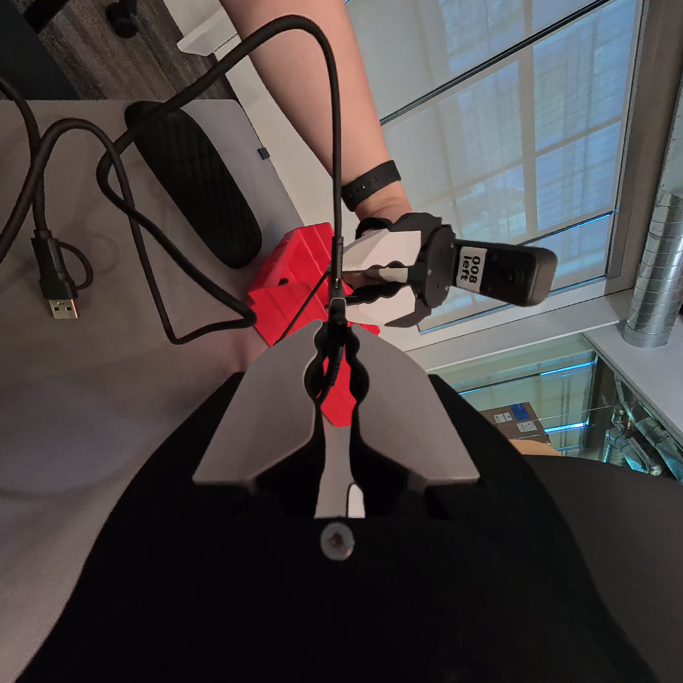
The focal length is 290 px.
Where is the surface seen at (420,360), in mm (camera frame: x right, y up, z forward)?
(1008, -242, 3648)

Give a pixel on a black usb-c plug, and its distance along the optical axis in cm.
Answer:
(337, 306), 14.5 cm

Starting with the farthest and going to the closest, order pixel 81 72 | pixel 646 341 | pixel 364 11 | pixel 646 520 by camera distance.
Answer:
pixel 646 341 → pixel 364 11 → pixel 81 72 → pixel 646 520

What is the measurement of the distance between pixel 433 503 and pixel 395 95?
9.698 feet

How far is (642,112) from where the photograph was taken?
217.2 centimetres

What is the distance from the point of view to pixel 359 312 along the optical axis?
8.20 inches

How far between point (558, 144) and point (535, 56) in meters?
0.672

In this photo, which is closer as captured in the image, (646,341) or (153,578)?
(153,578)

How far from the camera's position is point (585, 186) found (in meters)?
2.591

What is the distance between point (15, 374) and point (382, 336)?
3.615m

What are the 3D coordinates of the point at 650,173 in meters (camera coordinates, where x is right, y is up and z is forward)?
(2.604, 1.420, 2.415)

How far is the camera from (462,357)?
134.27 inches

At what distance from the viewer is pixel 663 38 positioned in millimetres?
1920

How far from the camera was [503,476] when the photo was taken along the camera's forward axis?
0.213 feet

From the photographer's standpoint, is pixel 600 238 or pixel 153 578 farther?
pixel 600 238

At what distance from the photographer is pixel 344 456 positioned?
0.510 metres

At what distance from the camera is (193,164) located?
0.326m

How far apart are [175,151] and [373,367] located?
13.77 inches
